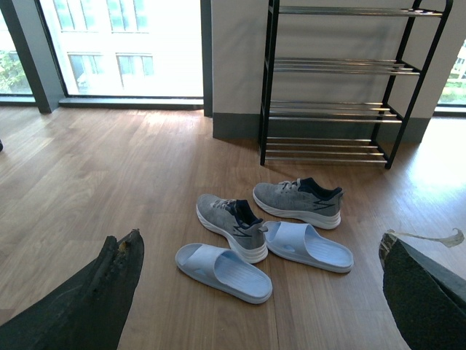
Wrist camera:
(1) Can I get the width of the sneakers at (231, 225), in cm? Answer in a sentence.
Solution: My estimate is 10.0 cm.
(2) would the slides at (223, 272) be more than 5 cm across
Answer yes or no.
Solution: Yes.
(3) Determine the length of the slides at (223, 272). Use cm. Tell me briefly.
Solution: 23.6 cm, roughly.
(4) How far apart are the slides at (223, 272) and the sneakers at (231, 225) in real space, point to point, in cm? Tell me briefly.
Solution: 12.6 cm
